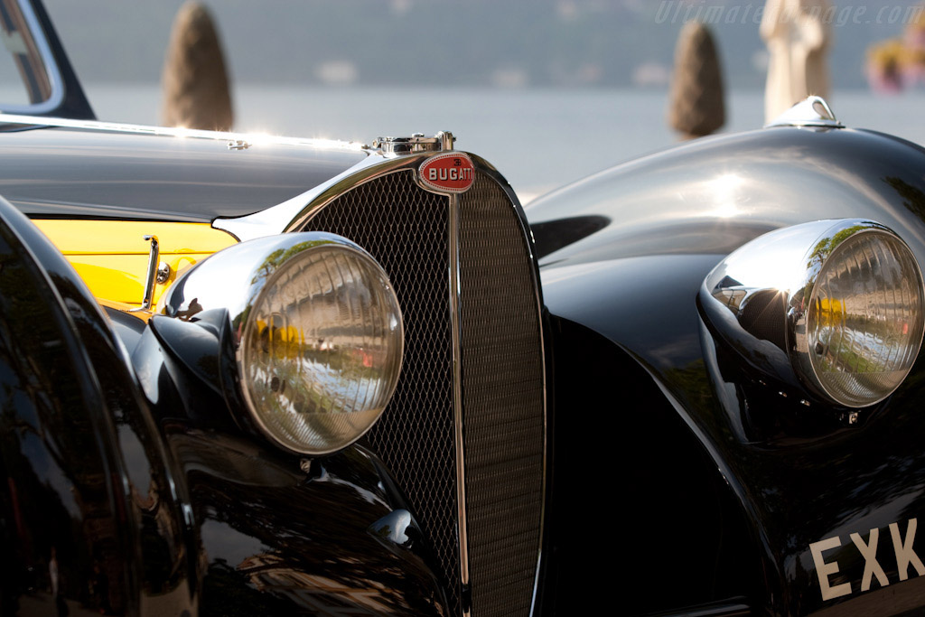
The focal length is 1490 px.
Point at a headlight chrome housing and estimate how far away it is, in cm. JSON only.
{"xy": [304, 335], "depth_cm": 169.5}
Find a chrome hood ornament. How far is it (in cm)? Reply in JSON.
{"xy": [808, 115], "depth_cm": 280.1}
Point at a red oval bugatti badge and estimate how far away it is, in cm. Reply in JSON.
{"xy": [448, 172], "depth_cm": 205.3}
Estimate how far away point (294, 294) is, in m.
1.69
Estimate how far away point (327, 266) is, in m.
1.71
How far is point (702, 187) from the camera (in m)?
2.72
